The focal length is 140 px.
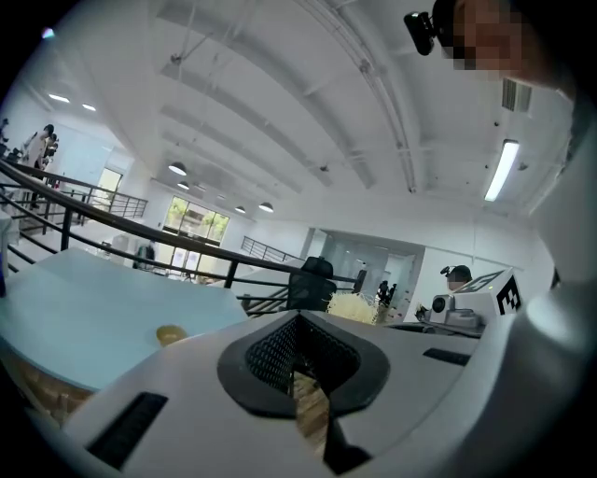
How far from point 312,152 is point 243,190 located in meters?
4.332

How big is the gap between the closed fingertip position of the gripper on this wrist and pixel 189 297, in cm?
90.7

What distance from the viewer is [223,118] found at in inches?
107.91

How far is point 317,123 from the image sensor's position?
221.8 centimetres

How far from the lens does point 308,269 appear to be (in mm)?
1460

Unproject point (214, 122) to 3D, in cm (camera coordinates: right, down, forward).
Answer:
(-230.5, -330.7, 293.4)

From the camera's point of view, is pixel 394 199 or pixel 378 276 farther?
pixel 378 276

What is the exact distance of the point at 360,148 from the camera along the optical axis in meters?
2.556

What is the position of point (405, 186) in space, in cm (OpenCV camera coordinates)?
(269.5, -135.3, 287.3)

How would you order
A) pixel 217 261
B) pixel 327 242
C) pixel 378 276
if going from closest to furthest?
pixel 378 276 < pixel 327 242 < pixel 217 261

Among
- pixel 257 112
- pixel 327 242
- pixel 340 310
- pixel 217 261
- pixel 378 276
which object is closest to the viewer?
pixel 340 310

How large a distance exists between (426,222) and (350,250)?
10.126 feet

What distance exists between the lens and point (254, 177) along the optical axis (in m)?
5.472

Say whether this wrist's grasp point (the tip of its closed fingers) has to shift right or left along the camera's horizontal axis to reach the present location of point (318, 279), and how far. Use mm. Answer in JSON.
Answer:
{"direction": "right", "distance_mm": 224}

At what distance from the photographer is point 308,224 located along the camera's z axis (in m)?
4.991

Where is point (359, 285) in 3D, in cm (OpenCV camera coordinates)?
(152.1, 107.6, 316.5)

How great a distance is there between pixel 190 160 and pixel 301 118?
516.3 centimetres

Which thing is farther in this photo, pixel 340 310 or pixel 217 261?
pixel 217 261

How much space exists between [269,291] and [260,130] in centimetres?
393.9

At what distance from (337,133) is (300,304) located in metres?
3.109

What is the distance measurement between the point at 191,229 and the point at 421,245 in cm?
903.3

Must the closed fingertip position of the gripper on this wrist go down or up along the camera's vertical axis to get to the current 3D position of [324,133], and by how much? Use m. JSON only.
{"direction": "up", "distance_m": 2.311}

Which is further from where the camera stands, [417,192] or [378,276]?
[378,276]

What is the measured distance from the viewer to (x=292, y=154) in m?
3.542

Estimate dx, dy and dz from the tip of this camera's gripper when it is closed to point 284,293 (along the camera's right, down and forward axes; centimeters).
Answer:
(-33.0, 131.4, 340.1)

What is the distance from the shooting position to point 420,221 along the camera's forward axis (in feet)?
8.468

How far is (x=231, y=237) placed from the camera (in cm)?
687.7
